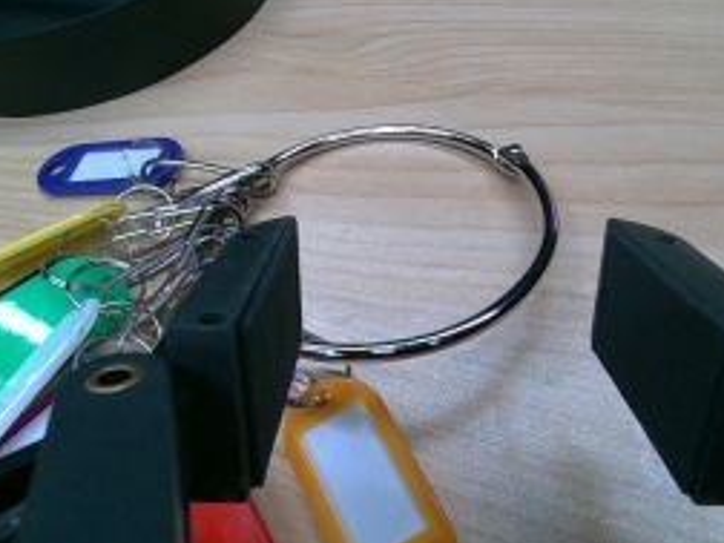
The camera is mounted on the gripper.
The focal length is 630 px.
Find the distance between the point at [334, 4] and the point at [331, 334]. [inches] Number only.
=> 6
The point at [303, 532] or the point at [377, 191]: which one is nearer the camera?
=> point at [303, 532]
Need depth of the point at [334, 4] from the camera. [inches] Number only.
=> 9
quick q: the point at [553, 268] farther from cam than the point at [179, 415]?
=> yes
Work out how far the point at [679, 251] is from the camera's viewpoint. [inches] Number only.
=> 3
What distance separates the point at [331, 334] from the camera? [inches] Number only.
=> 6
